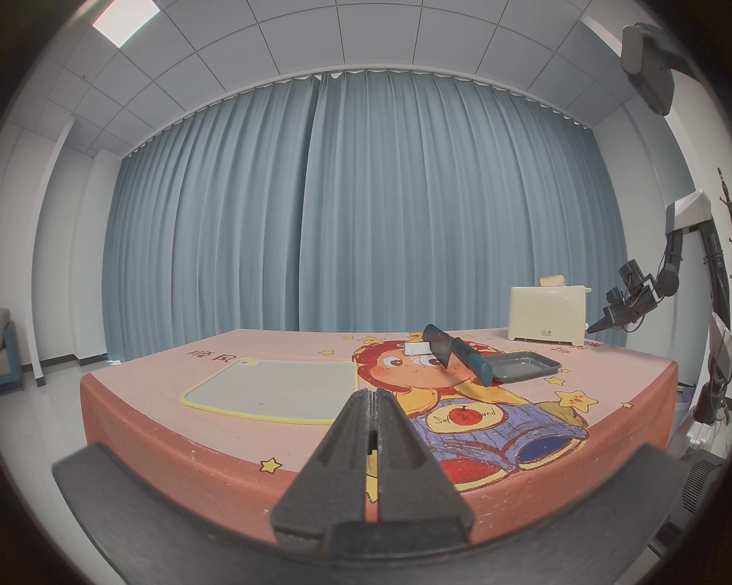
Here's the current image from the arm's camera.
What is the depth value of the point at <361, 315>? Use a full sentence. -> The point at <361, 315> appears at a camera distance of 1196 millimetres.
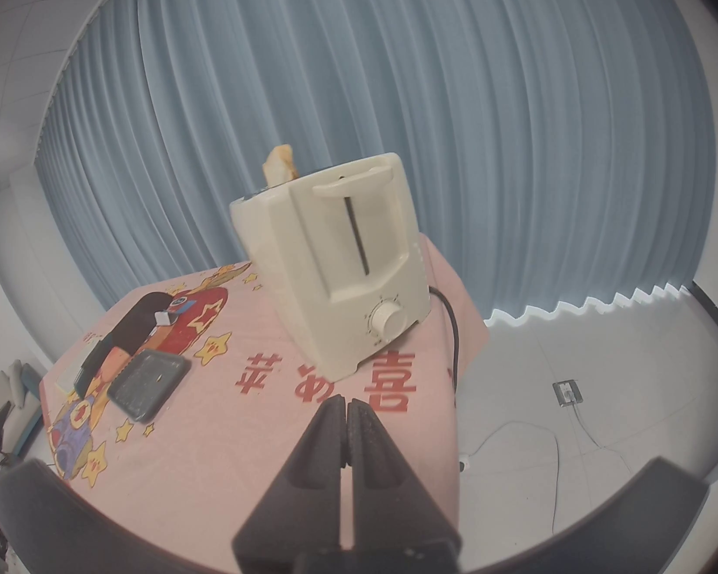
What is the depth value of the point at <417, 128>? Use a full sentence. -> The point at <417, 128> appears at a camera distance of 751 millimetres.
